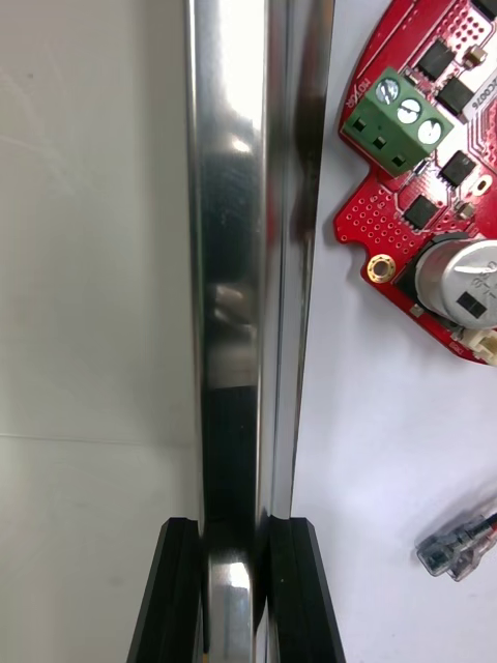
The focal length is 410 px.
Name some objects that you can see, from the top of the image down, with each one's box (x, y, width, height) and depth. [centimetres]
1. red circuit board: [334, 0, 163, 363]; 8.9 cm
2. clear plastic connector: [417, 516, 80, 65]; 13.0 cm

